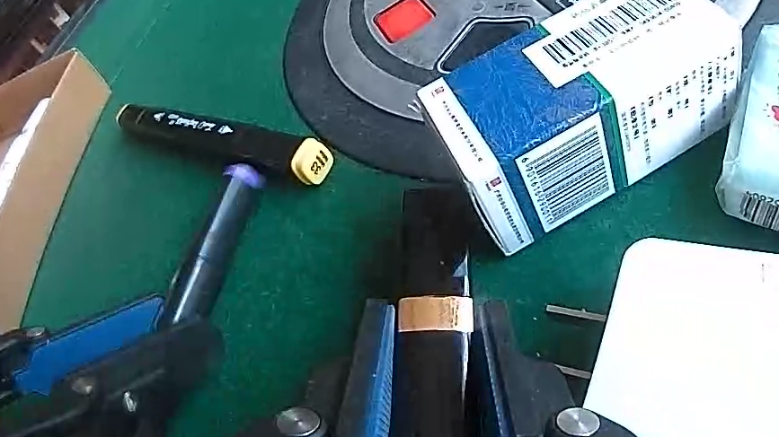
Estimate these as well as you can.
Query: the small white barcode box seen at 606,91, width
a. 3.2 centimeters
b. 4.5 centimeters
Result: b
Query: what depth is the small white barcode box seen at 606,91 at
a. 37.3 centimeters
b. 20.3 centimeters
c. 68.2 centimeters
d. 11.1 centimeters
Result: d
